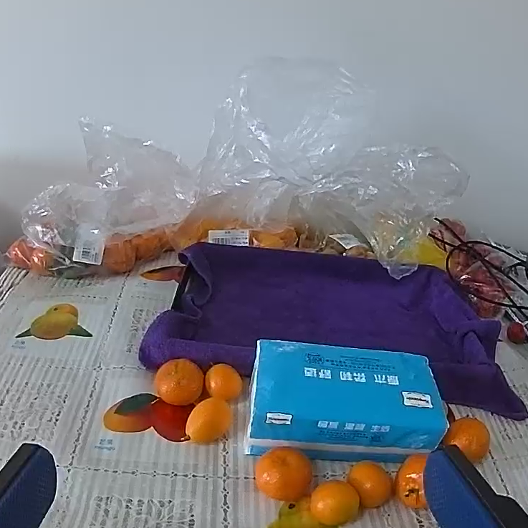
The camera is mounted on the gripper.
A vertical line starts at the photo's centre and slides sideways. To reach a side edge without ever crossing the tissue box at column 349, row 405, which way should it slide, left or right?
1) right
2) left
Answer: 2)
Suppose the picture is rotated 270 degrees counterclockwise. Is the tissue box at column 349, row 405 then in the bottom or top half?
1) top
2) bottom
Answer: 2)
